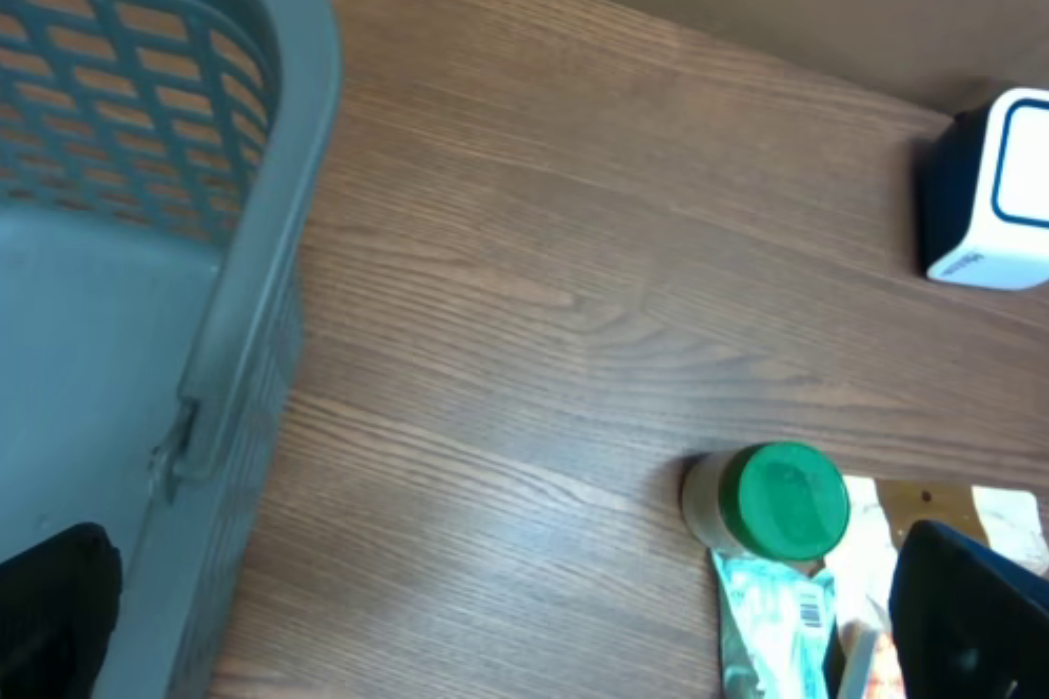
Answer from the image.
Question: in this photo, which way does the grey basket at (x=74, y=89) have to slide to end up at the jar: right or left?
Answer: Right.

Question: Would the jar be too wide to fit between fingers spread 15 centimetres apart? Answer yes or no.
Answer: No.

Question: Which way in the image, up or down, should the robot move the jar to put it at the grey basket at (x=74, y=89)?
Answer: Up.

